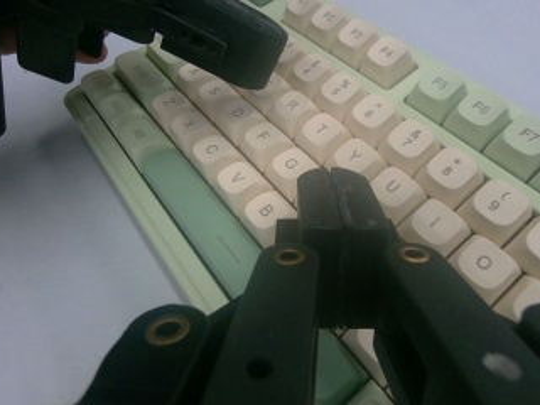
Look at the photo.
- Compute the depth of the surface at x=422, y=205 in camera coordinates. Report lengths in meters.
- 0.119 meters
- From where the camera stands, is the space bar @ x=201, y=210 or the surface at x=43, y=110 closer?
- The space bar @ x=201, y=210
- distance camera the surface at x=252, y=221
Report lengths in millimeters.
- 129 millimeters
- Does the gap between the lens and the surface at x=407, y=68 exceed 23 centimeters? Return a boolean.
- False
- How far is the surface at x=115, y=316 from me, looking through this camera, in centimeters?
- 15.1 centimeters
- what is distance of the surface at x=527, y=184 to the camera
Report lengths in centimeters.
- 12.0 centimeters
